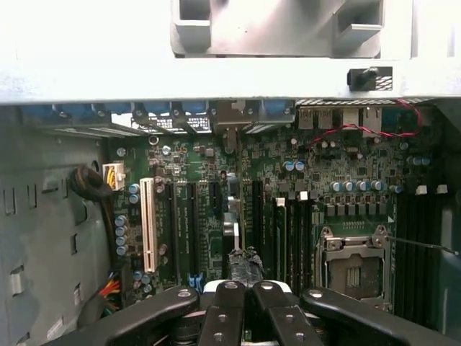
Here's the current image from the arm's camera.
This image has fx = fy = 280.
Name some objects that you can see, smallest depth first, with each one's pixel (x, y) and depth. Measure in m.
black cable bundle: [85, 182]; 0.203 m
white PCI slot: [147, 184]; 0.254 m
green motherboard: [312, 202]; 0.260 m
blue capacitor: [133, 189]; 0.260 m
blue capacitor: [133, 199]; 0.260 m
blue capacitor: [120, 231]; 0.261 m
blue capacitor: [121, 220]; 0.261 m
black memory slot: [170, 191]; 0.262 m
blue capacitor: [120, 241]; 0.262 m
blue capacitor: [122, 250]; 0.263 m
blue capacitor: [289, 166]; 0.264 m
blue capacitor: [299, 166]; 0.264 m
blue capacitor: [137, 274]; 0.265 m
blue capacitor: [146, 278]; 0.266 m
black memory slot: [257, 194]; 0.268 m
black memory slot: [194, 238]; 0.271 m
black memory slot: [290, 277]; 0.275 m

